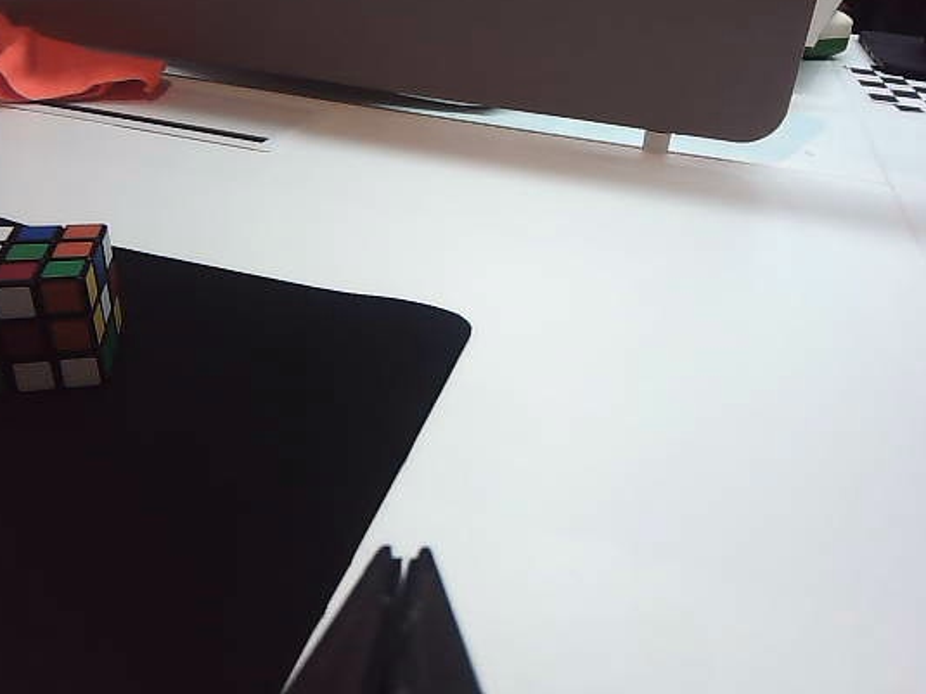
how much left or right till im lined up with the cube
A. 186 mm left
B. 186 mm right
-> A
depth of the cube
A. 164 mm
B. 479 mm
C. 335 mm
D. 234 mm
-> C
